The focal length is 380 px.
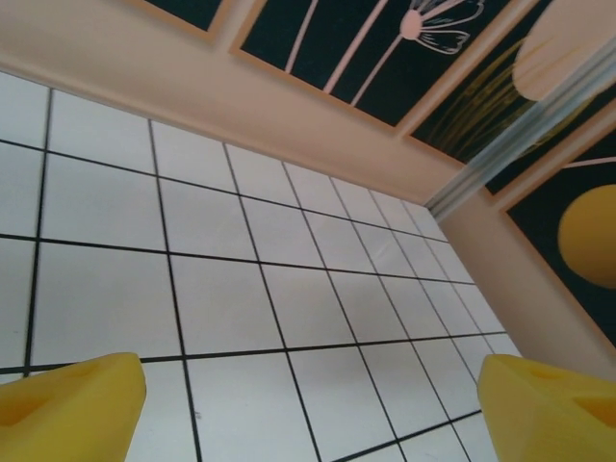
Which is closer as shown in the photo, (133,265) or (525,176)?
(133,265)

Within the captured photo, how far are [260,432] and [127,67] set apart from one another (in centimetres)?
41.2

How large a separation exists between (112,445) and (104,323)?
8.76 inches

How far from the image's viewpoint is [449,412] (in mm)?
441

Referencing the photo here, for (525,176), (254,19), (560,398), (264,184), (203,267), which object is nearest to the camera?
(560,398)

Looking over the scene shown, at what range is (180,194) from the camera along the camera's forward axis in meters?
0.406

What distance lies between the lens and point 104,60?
0.423 m

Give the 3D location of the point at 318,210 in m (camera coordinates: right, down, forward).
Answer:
(0.017, -0.033, 0.553)

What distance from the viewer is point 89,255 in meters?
0.301

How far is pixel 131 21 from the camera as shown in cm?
40.1

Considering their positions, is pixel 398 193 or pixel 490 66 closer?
pixel 490 66

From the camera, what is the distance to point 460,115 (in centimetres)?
68.3

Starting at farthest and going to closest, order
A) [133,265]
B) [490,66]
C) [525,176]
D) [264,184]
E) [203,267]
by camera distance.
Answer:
[525,176]
[490,66]
[264,184]
[203,267]
[133,265]

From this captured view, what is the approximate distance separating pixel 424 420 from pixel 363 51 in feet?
1.532

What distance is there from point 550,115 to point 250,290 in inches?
27.05

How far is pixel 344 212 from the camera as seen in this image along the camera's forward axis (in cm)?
59.5

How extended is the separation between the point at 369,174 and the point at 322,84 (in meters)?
0.238

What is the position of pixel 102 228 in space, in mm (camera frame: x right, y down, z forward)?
(-174, -4, 324)

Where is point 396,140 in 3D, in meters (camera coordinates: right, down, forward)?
(0.161, -0.167, 0.681)

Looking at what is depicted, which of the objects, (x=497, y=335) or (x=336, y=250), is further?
(x=497, y=335)

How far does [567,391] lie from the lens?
7.1cm

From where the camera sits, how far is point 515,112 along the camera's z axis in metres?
0.726

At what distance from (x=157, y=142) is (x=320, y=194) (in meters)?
0.248
